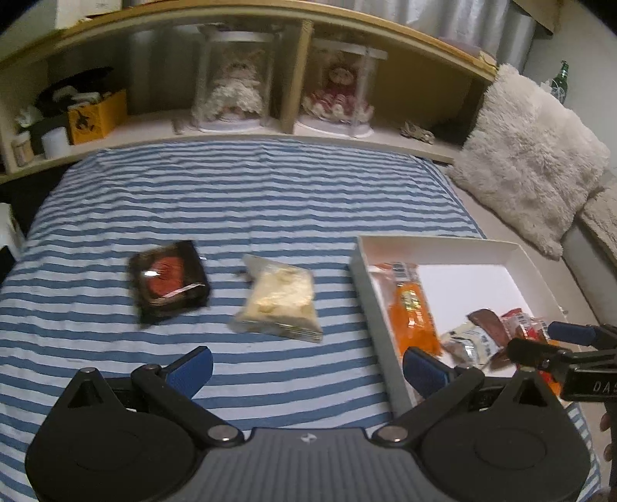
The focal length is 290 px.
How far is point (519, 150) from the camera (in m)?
0.454
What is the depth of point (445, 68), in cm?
65.2
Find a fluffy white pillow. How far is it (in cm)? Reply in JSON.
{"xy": [528, 155], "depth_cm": 44.1}
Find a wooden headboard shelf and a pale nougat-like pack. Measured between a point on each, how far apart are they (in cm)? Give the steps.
Wooden headboard shelf: at (239, 131), depth ≈ 51.6 cm
Pale nougat-like pack: at (280, 299), depth ≈ 27.8 cm
Gap in the image plane ≈ 33.9 cm
Depth gap = 51.6 - 27.8 = 23.8 cm
Total distance = √(gap in the image plane² + depth gap²) = √(33.9² + 23.8²) = 41.4 cm
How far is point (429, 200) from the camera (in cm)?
48.7
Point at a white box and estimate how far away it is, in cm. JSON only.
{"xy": [363, 282], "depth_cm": 31.2}
